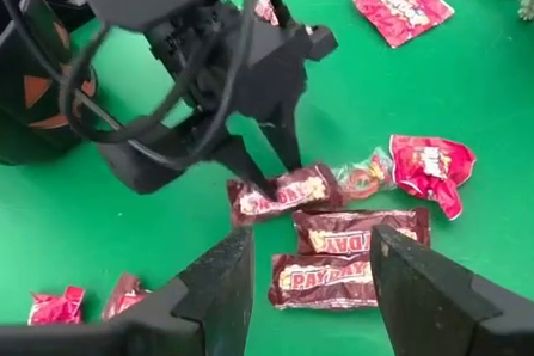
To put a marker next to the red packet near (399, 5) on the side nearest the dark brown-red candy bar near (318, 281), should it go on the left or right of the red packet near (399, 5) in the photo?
left

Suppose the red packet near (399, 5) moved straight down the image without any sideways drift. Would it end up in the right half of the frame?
yes

